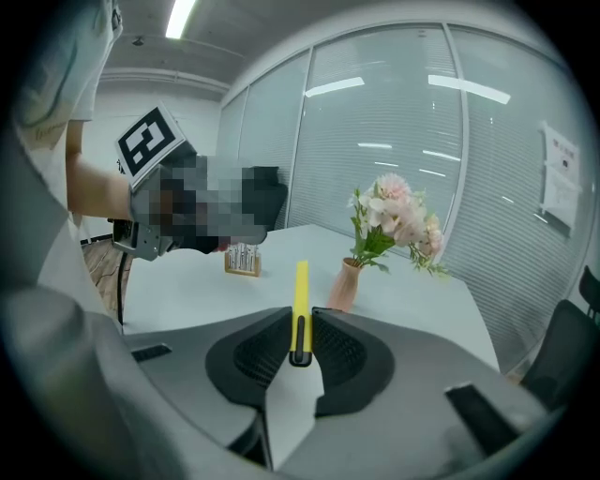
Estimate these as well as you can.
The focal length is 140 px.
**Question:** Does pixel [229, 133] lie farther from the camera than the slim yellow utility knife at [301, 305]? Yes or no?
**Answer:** yes

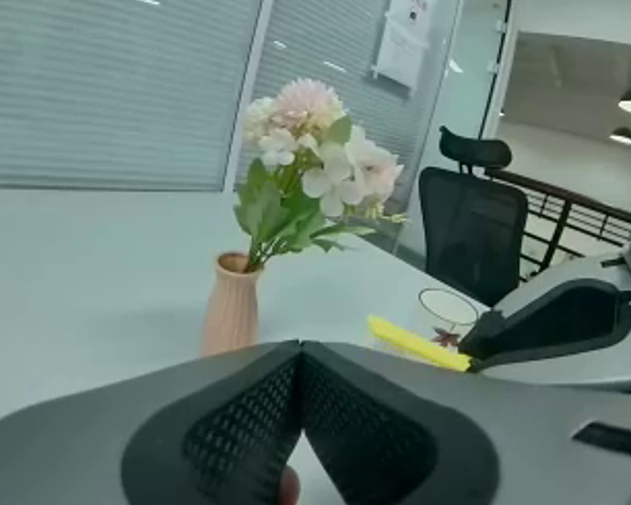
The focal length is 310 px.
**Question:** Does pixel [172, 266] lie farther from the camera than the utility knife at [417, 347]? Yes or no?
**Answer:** yes

